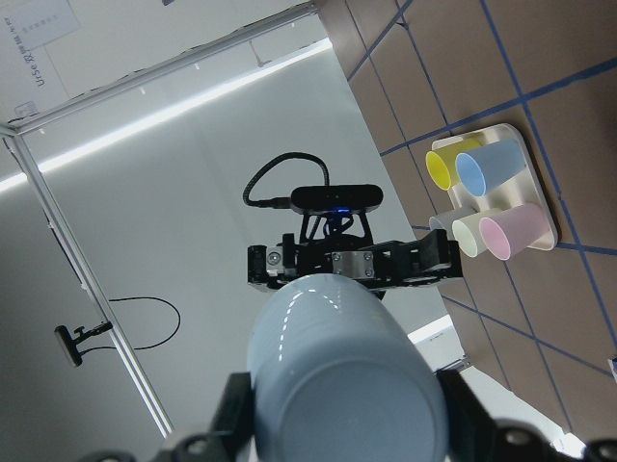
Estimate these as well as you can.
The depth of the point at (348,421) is 125 mm.
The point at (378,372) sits 125 mm from the camera.
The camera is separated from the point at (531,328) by 925 mm.
